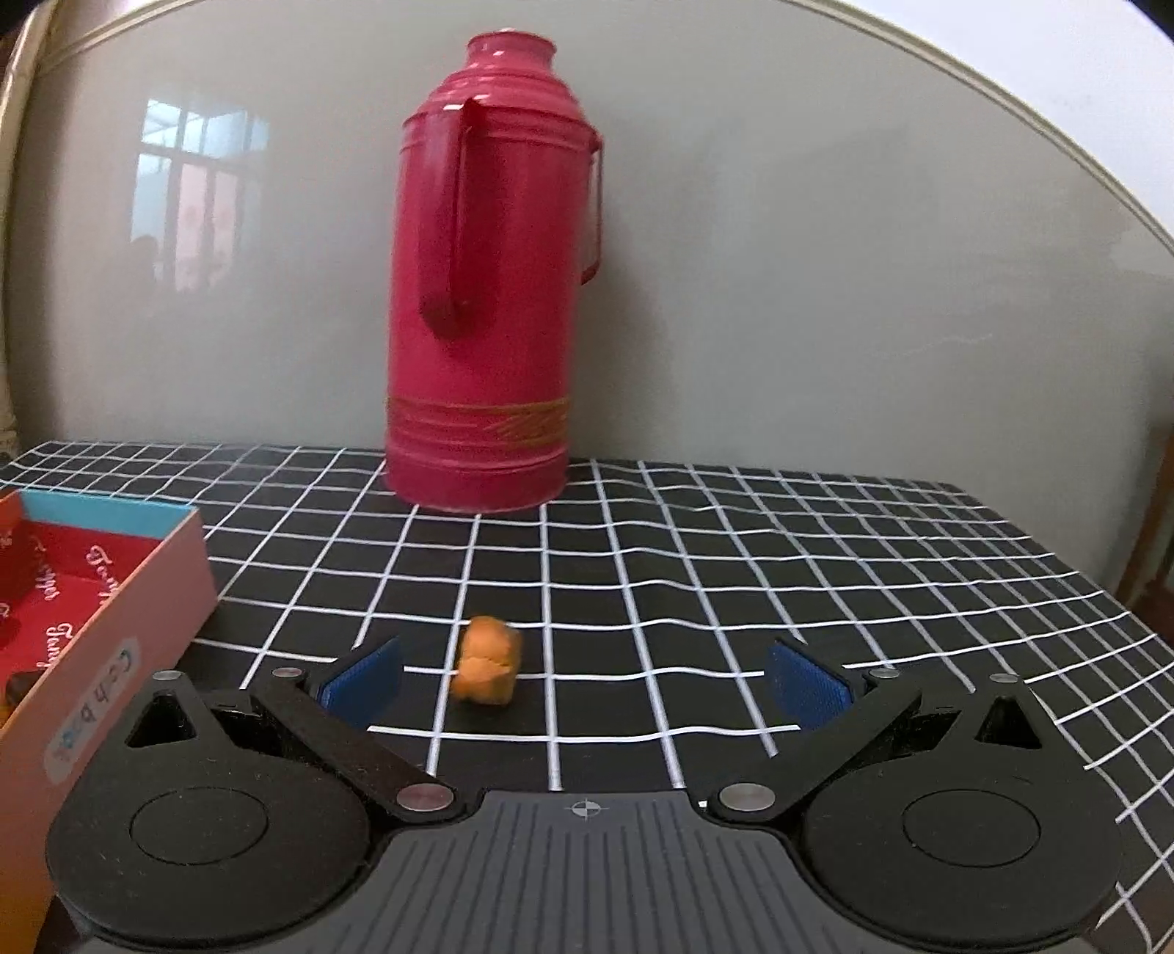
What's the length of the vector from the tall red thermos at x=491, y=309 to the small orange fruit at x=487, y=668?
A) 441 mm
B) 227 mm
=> B)
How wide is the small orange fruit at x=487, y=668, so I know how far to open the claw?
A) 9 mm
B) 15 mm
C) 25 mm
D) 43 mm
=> C)
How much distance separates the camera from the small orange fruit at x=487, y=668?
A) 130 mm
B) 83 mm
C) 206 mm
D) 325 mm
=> C)
